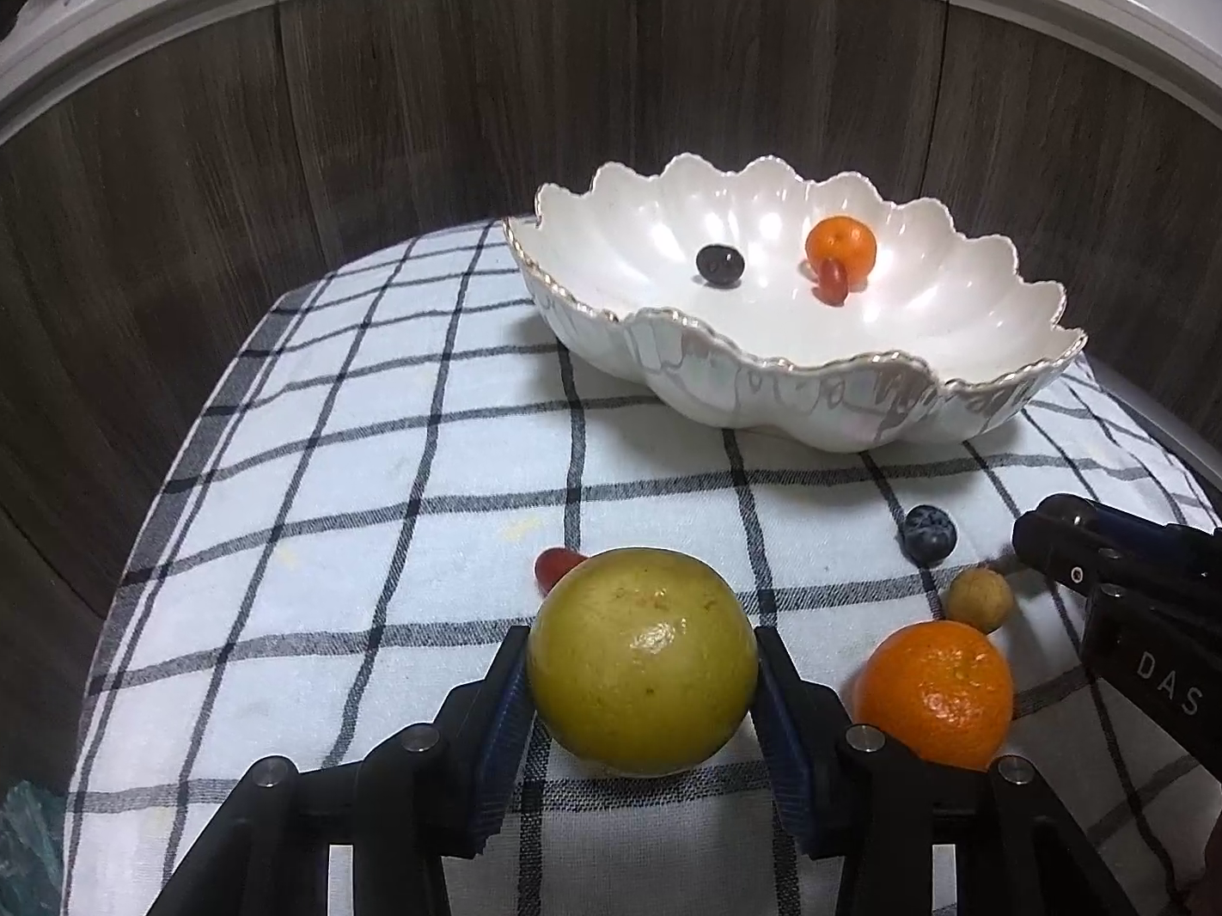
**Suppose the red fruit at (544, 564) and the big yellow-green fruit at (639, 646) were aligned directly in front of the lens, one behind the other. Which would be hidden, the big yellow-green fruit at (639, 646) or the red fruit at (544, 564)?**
the red fruit

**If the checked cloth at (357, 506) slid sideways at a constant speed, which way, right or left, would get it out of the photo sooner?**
left

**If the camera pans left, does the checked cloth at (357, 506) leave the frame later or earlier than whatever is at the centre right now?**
later

